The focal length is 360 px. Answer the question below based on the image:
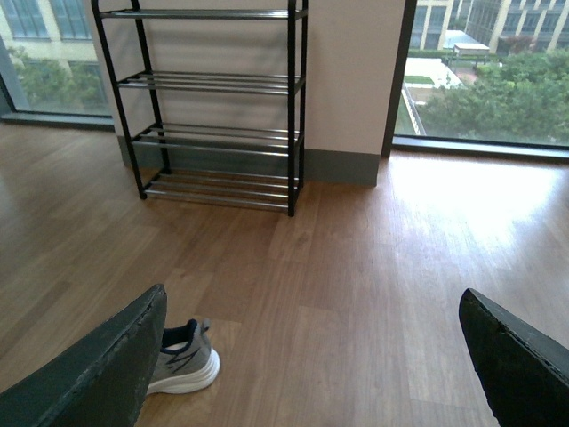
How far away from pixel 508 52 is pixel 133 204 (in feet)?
4.905

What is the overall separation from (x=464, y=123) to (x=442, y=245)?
827 millimetres

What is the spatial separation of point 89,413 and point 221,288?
0.769 m

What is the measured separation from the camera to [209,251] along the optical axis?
3.061 feet

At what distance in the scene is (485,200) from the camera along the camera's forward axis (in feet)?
3.833

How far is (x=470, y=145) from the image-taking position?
152.4 cm

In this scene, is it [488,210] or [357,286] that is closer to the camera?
[357,286]

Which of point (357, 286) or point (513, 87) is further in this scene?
point (513, 87)

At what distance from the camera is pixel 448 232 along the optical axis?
1.010 metres

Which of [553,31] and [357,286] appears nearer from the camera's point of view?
[357,286]

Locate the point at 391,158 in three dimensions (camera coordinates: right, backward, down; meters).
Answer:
(0.441, -1.459, -0.244)

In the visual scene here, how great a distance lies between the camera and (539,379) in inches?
2.81

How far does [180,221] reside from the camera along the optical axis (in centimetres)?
105.3

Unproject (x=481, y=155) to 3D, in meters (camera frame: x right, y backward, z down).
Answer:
(0.827, -1.478, -0.263)

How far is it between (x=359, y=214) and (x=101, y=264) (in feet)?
2.398

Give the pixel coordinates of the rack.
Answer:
(214,99)

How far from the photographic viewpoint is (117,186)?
1.236 metres

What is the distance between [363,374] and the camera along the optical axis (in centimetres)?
63.6
